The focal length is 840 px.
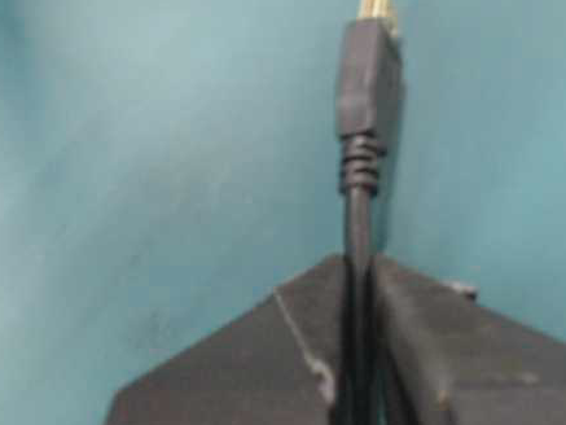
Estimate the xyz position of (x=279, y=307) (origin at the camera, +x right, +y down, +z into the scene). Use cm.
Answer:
(-0.1, 1.4, 12.0)

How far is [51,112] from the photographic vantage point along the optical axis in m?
0.157

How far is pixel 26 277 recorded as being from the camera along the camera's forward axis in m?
0.146

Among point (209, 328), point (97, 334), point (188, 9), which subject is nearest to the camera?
point (209, 328)

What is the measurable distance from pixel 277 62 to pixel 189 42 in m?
0.017

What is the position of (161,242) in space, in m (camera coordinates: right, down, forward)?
(-0.022, 0.005, 0.151)

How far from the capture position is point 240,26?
167 millimetres

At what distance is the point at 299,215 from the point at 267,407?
7.2cm

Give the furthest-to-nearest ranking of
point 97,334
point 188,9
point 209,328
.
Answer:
1. point 188,9
2. point 97,334
3. point 209,328

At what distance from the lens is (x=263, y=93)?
0.163m

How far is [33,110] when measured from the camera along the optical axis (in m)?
0.156

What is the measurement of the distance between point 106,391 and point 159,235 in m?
0.065

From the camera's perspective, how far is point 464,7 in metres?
0.176

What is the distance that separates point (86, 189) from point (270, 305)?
4.8cm

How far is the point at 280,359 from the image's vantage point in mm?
100

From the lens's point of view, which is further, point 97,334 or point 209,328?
point 97,334

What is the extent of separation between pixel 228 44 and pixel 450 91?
45mm

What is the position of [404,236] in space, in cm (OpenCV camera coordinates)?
(2.3, 0.4, 15.7)

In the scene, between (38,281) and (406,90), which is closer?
(38,281)

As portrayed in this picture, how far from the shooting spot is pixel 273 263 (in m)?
0.152

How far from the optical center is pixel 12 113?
0.155m

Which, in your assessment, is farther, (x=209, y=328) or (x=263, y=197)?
(x=263, y=197)

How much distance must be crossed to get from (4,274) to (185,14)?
2.38 inches
